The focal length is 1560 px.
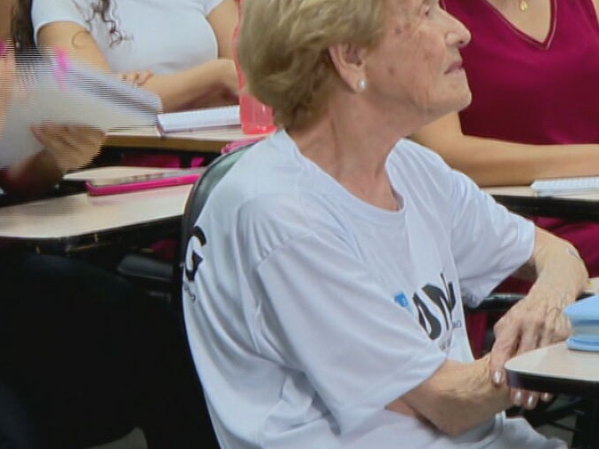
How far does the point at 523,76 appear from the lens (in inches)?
105

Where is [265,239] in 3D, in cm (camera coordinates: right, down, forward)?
(-3, 2, 157)

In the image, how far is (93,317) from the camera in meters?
2.44

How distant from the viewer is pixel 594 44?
2.78m

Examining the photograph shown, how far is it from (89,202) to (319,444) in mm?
998

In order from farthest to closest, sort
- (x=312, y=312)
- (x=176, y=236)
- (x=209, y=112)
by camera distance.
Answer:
(x=209, y=112), (x=176, y=236), (x=312, y=312)

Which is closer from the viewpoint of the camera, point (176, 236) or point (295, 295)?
point (295, 295)

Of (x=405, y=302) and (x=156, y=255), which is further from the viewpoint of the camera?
(x=156, y=255)

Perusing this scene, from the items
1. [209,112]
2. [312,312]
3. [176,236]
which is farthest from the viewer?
[209,112]

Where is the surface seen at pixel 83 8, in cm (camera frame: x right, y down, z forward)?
(-49, -50, 365)

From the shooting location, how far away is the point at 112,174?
8.88 feet

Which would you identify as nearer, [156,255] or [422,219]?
[422,219]

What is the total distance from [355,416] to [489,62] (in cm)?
122

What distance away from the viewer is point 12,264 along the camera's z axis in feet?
8.34

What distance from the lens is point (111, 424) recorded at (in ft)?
8.05

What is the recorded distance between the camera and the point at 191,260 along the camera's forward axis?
167 cm

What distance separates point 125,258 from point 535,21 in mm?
843

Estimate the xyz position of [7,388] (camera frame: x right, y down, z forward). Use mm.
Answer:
(-416, 235, 2287)

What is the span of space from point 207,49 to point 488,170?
1376 mm

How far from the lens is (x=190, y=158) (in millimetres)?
3201

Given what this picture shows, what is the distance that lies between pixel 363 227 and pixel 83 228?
64cm

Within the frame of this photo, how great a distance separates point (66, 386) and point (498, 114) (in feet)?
2.83

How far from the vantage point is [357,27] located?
1.67 m
